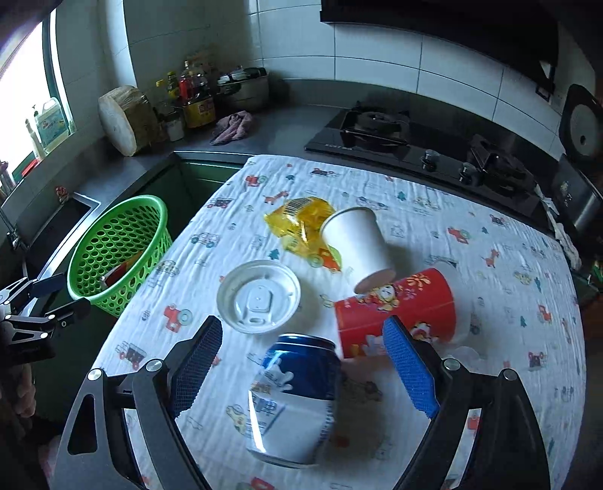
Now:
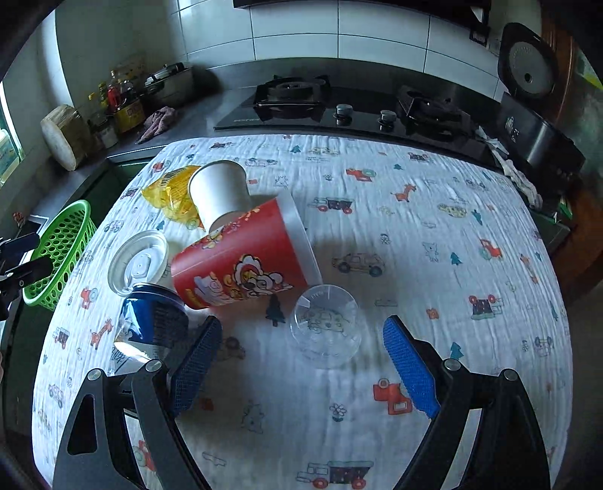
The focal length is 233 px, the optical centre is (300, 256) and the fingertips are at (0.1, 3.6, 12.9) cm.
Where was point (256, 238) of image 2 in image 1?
[429, 308]
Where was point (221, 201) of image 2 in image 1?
[370, 254]
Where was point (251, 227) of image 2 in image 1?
[424, 297]
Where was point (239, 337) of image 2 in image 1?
[377, 382]
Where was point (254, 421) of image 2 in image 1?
[384, 451]
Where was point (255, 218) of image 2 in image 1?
[427, 289]
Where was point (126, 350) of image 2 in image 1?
[279, 401]
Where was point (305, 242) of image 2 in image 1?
[463, 315]
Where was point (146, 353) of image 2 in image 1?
[317, 408]
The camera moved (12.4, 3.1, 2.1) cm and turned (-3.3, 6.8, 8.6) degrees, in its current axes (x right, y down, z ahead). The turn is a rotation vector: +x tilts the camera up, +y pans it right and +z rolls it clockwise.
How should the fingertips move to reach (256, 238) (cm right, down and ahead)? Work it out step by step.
In image 1: (429, 308)
Lens distortion: too large to triangulate
Depth by eye ≈ 16.1 cm
Right of the camera = (x - centre x) · depth / focal length = (256 - 300) · 16.1 / 233 = -3.0 cm
Down from the camera = (y - centre y) · depth / focal length = (238 - 256) · 16.1 / 233 = -1.2 cm
Offset = (right, down, depth) - fingertips = (-3.0, -1.2, 16.1) - (0.1, 3.6, 12.9) = (-3.1, -4.8, 3.2) cm
Between the fingers? no
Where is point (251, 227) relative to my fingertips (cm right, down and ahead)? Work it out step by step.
In image 1: (424, 297)
Lens distortion: too large to triangulate
Depth by eye ≈ 16.5 cm
Right of the camera = (x - centre x) · depth / focal length = (251 - 300) · 16.5 / 233 = -3.5 cm
Down from the camera = (y - centre y) · depth / focal length = (227 - 256) · 16.5 / 233 = -2.1 cm
Offset = (right, down, depth) - fingertips = (-3.5, -2.1, 16.5) - (0.1, 3.6, 12.9) = (-3.6, -5.7, 3.6) cm
Between the fingers? no
